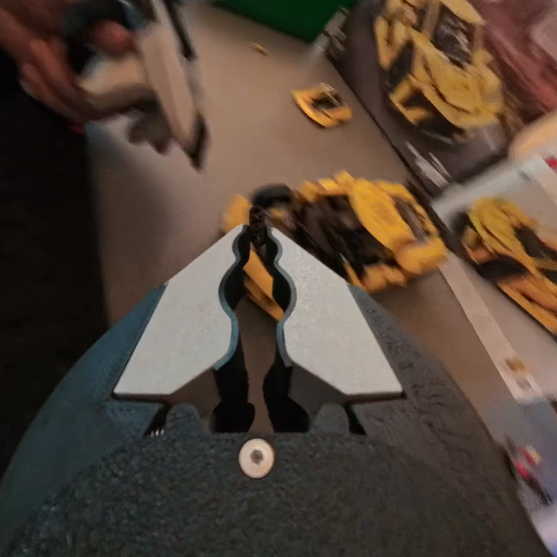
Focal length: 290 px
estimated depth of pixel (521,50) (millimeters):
386
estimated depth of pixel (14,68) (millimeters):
201
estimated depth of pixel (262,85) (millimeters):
406
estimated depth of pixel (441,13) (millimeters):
427
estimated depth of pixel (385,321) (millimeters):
85
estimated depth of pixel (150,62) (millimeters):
138
